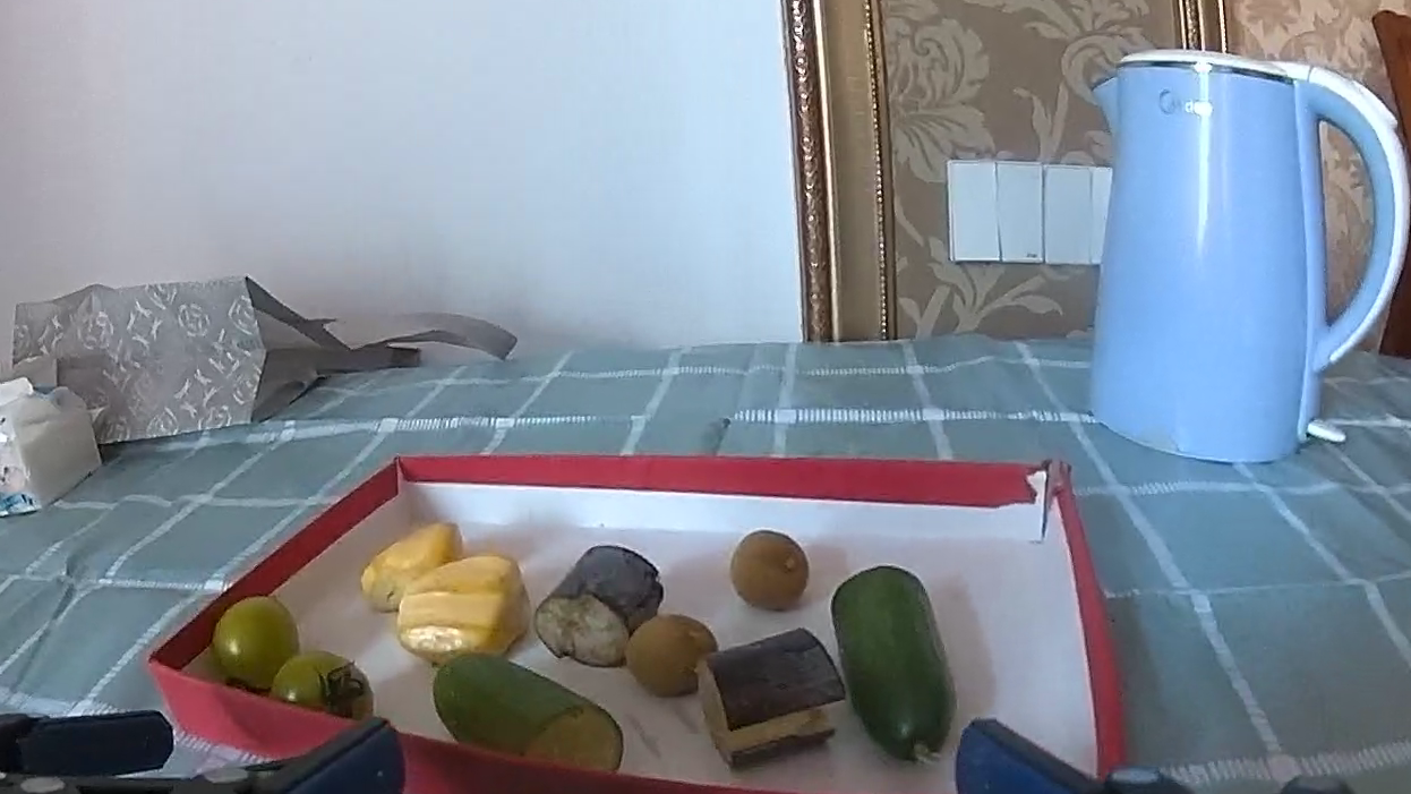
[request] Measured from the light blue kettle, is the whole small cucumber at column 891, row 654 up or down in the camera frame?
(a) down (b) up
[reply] (a)
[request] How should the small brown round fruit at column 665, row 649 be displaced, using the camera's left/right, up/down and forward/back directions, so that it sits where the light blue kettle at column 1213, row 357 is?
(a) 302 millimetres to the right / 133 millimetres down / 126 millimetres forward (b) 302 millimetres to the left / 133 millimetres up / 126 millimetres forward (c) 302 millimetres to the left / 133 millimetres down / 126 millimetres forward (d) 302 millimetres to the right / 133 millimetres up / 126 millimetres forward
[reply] (d)
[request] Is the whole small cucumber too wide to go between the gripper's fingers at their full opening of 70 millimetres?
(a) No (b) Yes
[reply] (a)
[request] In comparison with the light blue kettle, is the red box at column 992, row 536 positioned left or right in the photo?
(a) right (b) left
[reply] (b)
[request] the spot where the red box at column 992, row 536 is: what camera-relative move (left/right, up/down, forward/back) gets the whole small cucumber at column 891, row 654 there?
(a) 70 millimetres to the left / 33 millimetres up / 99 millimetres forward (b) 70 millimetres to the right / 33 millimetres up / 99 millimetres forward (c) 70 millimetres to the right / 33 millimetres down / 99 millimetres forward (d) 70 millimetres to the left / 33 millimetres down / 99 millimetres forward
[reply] (b)
